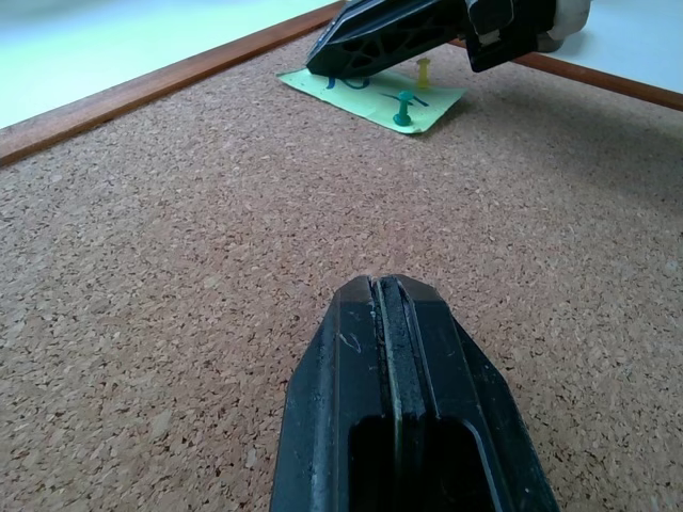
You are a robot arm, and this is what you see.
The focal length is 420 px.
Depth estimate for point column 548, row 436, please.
about 9.5 cm
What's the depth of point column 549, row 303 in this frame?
about 12.2 cm
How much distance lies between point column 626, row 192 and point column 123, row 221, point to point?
about 18.6 cm
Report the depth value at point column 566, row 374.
about 10.6 cm
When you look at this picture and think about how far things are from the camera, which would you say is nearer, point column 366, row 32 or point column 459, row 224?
point column 459, row 224
